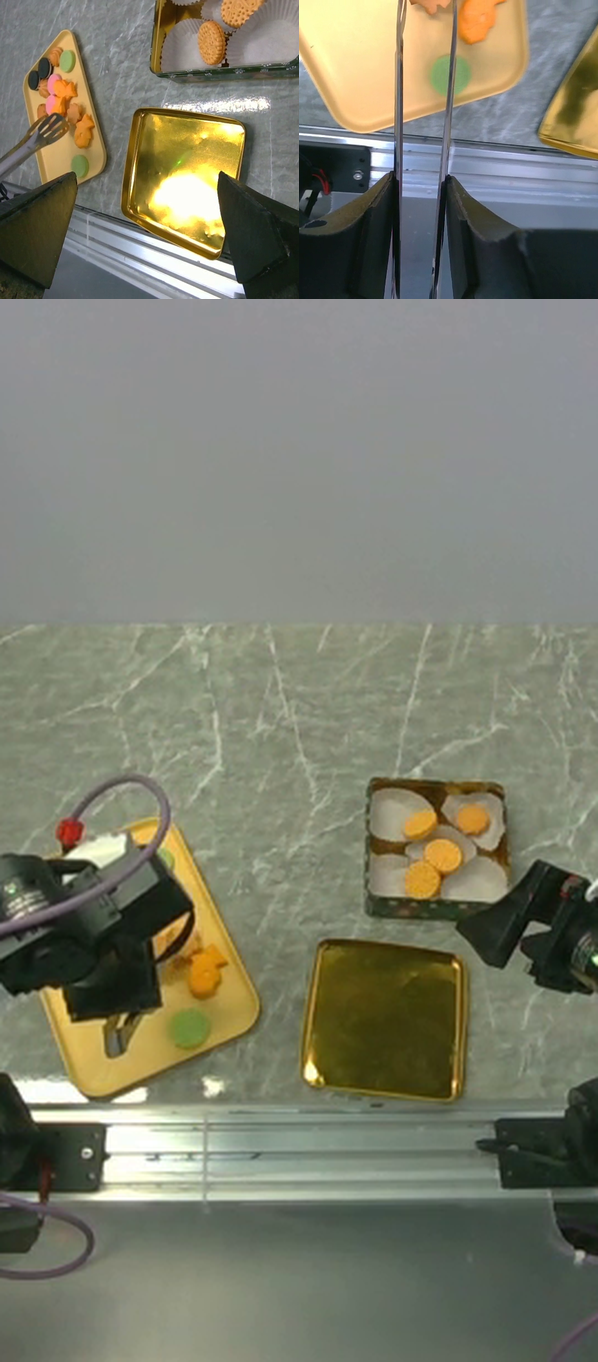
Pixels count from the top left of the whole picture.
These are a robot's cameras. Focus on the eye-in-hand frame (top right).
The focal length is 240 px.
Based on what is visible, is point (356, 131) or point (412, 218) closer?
point (356, 131)

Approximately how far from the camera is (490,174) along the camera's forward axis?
35.3 centimetres

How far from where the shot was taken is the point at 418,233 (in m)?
0.392

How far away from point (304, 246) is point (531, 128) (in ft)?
1.036

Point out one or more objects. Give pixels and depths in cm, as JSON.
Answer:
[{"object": "lid", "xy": [589, 93], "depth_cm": 31.0}]

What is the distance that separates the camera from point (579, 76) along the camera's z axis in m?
0.296

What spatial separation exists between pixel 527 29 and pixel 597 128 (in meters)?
0.172

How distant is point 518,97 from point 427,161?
0.140m

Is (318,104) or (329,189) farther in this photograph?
(329,189)

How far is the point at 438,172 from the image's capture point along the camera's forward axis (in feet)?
1.101

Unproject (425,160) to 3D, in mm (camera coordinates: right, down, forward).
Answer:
(-32, 15, 324)

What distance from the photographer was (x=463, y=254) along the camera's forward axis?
2.55 inches

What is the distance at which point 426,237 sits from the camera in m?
0.398

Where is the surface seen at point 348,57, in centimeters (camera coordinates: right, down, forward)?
(-10.3, -9.4, 24.3)

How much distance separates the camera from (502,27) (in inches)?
9.92

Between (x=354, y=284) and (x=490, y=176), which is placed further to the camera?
(x=490, y=176)

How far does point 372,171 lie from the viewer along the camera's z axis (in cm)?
32.2

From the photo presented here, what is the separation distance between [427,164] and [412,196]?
0.058m
